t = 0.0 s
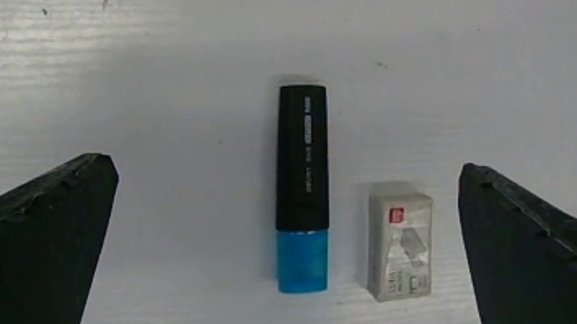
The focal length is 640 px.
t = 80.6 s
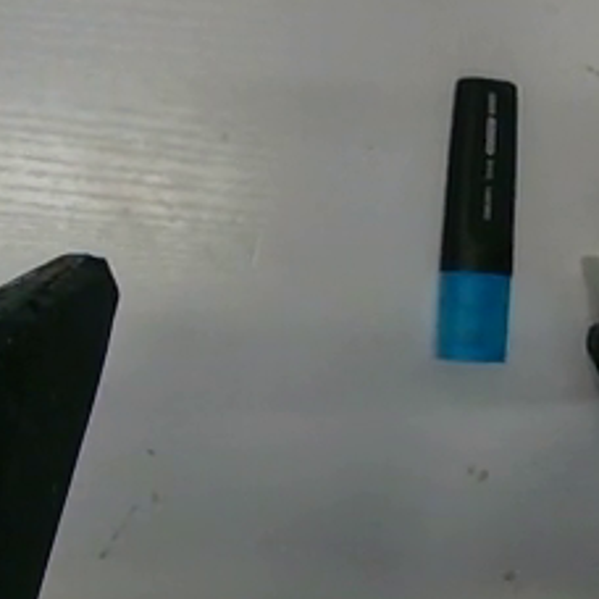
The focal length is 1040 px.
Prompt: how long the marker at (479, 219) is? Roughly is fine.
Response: 10 cm

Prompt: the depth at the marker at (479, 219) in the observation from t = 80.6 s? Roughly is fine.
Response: 38 cm

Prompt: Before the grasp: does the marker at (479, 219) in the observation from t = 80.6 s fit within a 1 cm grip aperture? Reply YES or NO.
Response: NO

